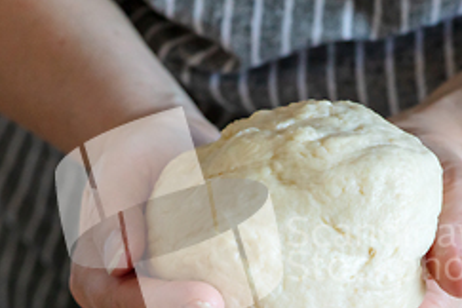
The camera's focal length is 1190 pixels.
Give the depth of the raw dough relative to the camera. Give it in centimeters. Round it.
56 cm.
